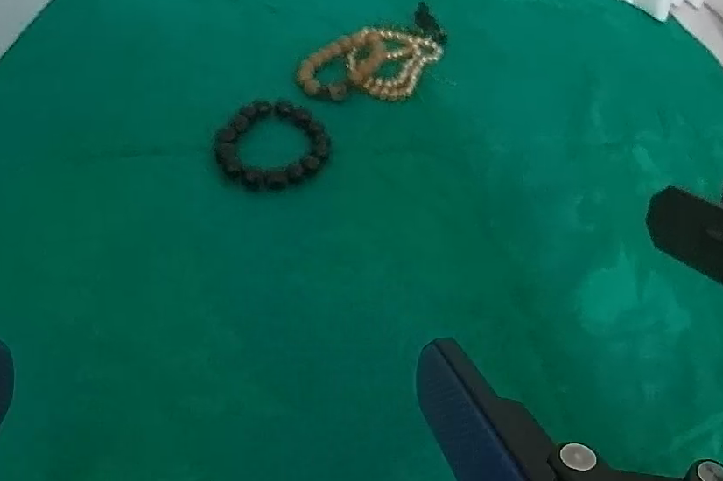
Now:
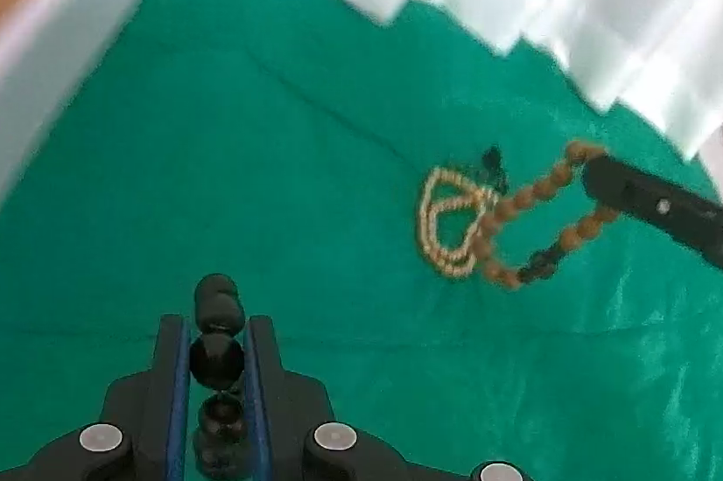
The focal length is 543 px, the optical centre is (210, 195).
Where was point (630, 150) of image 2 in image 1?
[590, 11]
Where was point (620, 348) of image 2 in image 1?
[609, 156]
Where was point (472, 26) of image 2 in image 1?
out of view
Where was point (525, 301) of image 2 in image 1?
[482, 118]
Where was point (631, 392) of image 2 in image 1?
[637, 196]
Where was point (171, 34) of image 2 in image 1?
out of view
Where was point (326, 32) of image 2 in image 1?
out of view
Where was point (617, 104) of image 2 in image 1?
out of view
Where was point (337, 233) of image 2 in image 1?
[268, 77]
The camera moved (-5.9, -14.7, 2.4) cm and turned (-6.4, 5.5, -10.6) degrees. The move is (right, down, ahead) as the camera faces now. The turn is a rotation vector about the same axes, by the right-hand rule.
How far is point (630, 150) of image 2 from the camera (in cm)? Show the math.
In image 1: (590, 11)
Lens distortion: too large to triangulate
Depth ≈ 53.0 cm
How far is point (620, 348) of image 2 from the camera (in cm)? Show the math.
In image 1: (609, 156)
Lens distortion: too large to triangulate
Depth ≈ 35.7 cm
